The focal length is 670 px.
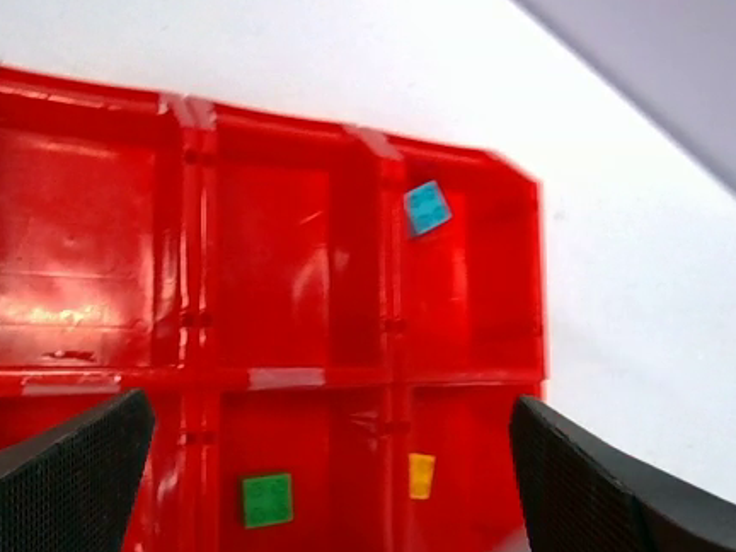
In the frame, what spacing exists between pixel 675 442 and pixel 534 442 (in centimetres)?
57.6

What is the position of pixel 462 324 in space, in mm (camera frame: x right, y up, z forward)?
(74, -39, 524)

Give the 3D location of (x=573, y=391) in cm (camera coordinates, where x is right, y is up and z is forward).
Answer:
(17.8, -10.0, 57.6)

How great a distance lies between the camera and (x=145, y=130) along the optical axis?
40.9 centimetres

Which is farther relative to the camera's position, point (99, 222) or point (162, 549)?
point (99, 222)

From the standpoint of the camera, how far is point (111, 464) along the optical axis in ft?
0.402

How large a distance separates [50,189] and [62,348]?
0.315 feet

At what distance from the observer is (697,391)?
0.647 m

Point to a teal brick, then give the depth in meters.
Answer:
(426,208), 0.499 meters

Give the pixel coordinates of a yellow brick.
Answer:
[421,474]

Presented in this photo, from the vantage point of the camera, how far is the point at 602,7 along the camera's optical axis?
56.7 centimetres

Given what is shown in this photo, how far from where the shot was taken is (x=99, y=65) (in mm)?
428

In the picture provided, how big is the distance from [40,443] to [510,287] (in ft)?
1.346

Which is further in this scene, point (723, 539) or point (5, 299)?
point (5, 299)

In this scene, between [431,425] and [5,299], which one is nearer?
[5,299]

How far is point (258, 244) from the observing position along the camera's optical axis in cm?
45.7

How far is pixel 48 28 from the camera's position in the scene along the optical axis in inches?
16.40

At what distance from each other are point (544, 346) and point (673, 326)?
0.814 ft

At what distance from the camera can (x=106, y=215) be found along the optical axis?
0.414m
